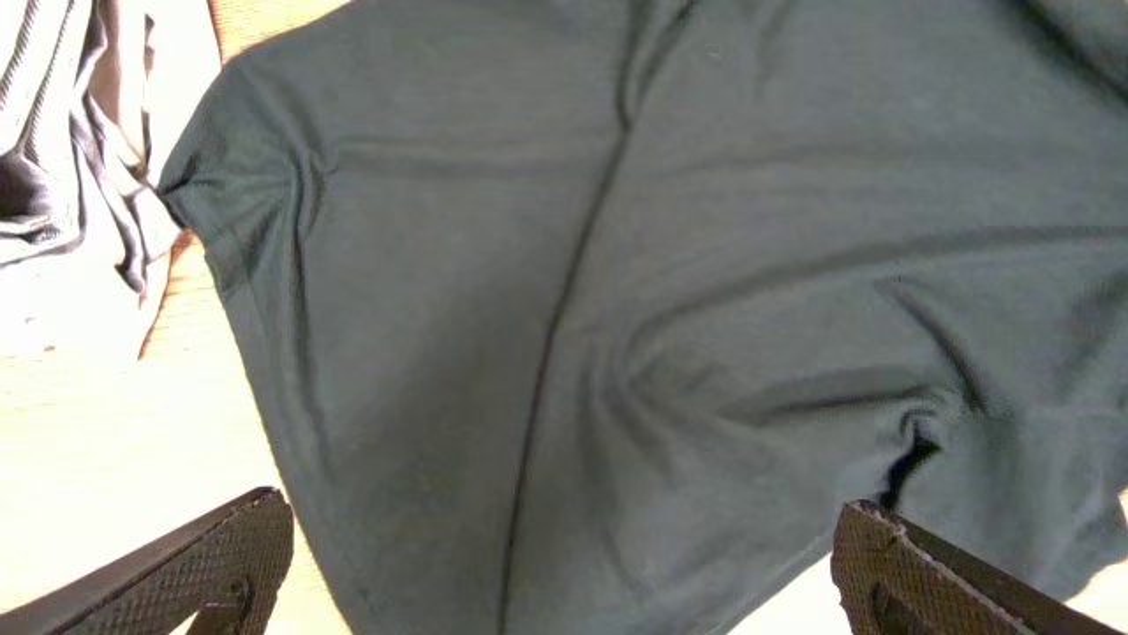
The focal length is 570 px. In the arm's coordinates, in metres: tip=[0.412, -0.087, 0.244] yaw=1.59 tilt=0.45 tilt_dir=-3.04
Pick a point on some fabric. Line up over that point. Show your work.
Fabric: pixel (667, 261)
Going straight down, the gripper lands at: (579, 371)
Gap right in the image ~ 0.051 m
Gap up in the image ~ 0.066 m
Image right, in the arm's axes = (cos(yaw), sin(yaw)) = (cos(1.59), sin(1.59)) = (-0.019, 1.000)
Image up, in the arm's axes = (-sin(yaw), cos(yaw)) = (-1.000, -0.019)
Move = gap right * image right + gap up * image up = 0.051 * (-0.019, 1.000) + 0.066 * (-1.000, -0.019) = (-0.067, 0.050) m
New position = tip + move = (0.412, -0.087) + (-0.067, 0.050) = (0.345, -0.037) m
Length of the move = sqrt((-0.067)**2 + 0.050**2) = 0.084 m
Already lined up (within 0.02 m)? 0.084 >= 0.02, so no
